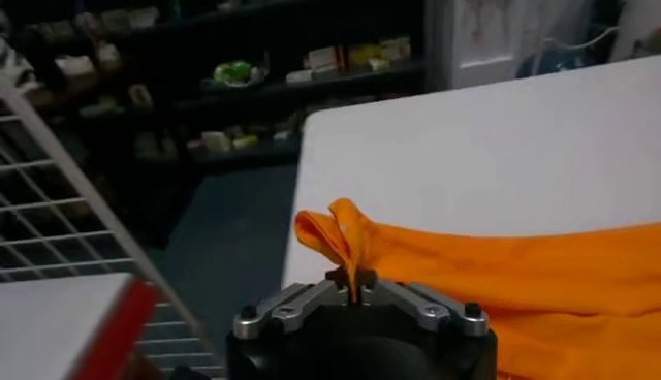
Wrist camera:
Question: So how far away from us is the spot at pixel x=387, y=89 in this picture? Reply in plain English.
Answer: Somewhere near 1.92 metres.

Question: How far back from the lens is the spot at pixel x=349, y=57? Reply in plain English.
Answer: Somewhere near 1.77 metres.

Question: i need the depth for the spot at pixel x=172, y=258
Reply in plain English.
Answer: Roughly 1.58 metres from the viewpoint.

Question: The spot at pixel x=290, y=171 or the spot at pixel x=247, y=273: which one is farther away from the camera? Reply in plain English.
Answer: It would be the spot at pixel x=290, y=171.

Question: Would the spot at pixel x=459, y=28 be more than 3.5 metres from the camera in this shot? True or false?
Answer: false

